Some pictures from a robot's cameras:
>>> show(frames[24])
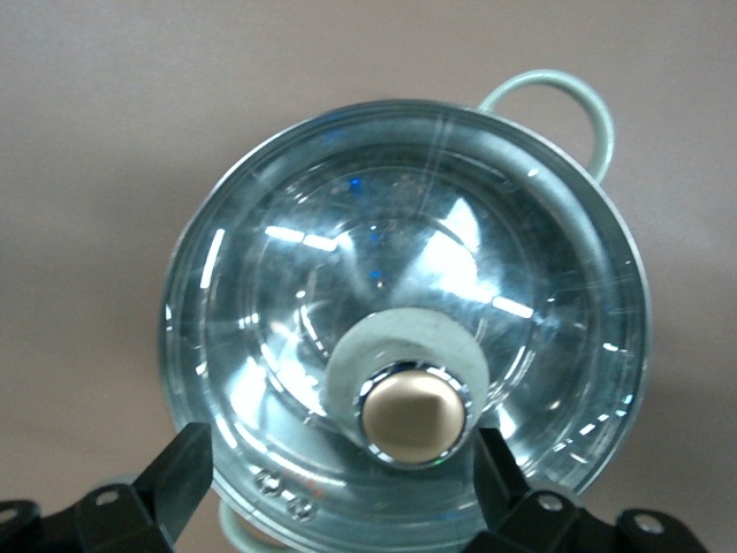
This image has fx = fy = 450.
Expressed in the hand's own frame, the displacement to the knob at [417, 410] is 27 mm right, 16 mm up and 3 mm back.
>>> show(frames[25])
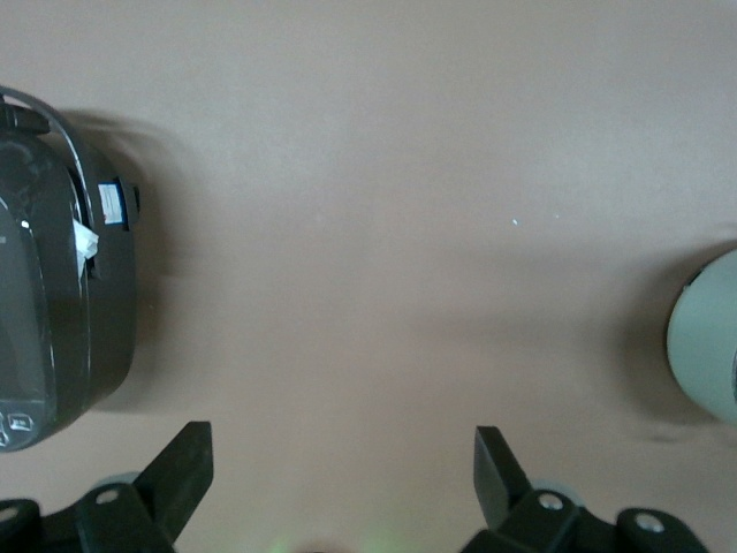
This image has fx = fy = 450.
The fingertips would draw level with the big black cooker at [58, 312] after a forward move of 285 mm.
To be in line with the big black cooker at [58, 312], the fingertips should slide 308 mm left.
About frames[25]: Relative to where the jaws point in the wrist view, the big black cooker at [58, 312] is 6 mm up.
